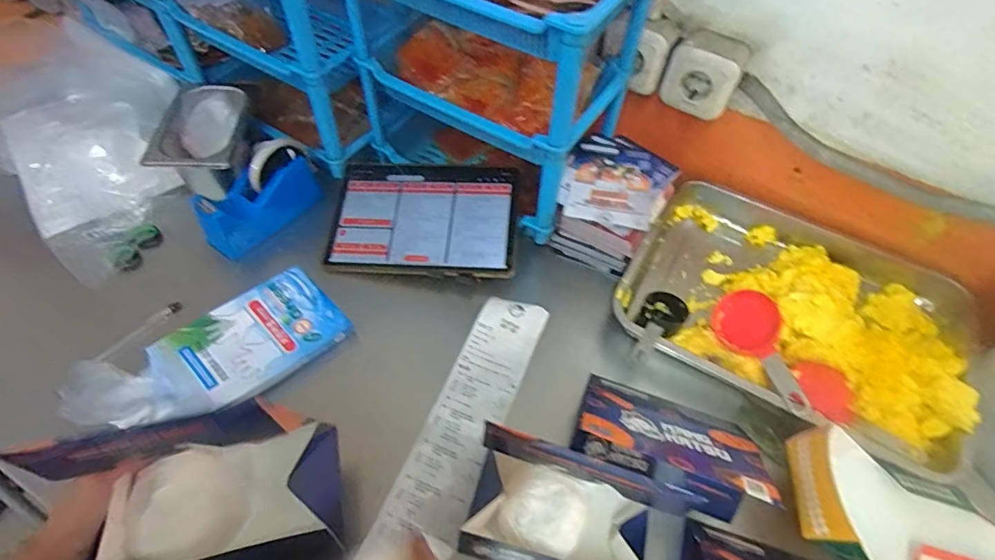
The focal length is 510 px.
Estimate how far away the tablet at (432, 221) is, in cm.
70.0
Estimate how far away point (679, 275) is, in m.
0.608
